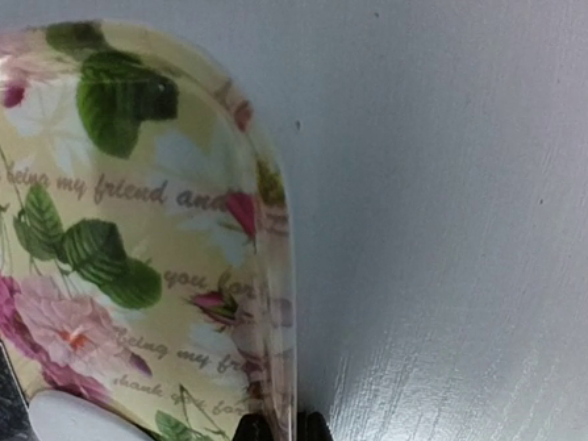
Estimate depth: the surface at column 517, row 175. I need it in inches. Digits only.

2.4

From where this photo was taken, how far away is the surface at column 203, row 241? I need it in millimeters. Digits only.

76

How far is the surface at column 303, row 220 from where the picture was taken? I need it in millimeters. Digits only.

73

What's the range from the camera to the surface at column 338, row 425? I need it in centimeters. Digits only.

9.5

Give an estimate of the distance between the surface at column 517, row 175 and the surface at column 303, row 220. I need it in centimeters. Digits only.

3.4

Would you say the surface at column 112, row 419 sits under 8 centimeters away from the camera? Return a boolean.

false

